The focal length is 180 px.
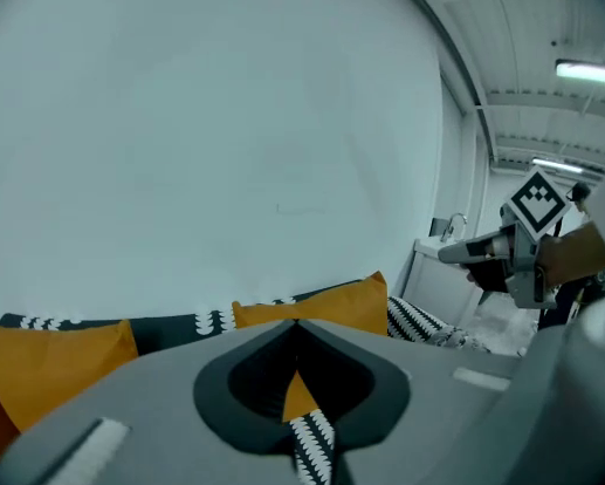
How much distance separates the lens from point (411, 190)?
90.5cm

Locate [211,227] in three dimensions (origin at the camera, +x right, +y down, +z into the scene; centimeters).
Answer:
(-25.0, -3.9, 45.3)

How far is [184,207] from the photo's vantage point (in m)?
0.405

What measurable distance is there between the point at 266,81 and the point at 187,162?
328 millimetres

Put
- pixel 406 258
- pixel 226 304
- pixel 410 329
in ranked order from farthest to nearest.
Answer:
pixel 406 258
pixel 410 329
pixel 226 304

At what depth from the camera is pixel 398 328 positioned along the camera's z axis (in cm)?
67.4

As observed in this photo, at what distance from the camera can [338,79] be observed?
506 mm

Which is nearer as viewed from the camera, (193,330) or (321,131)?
(193,330)

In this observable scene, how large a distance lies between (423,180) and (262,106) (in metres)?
1.032

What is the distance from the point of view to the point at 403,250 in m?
1.008

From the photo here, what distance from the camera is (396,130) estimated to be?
2.372 feet

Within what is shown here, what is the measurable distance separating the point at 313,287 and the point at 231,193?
17.93 inches

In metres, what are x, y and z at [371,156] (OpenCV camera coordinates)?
(0.295, -0.367, 0.681)

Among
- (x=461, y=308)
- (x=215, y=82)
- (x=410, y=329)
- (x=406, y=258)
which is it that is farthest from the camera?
(x=406, y=258)

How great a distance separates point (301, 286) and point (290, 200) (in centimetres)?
31.8

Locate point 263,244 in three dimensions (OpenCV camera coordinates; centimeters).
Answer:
(-12.1, 0.6, 54.5)

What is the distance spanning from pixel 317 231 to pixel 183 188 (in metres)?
0.446

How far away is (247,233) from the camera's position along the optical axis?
20.10 inches

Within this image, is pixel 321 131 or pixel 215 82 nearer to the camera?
pixel 215 82

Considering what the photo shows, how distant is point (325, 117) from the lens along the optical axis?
1.742 ft

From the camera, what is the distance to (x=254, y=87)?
39.5cm

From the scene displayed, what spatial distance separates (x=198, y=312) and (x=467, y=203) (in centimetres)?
305.7

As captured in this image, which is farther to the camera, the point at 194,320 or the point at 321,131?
the point at 321,131
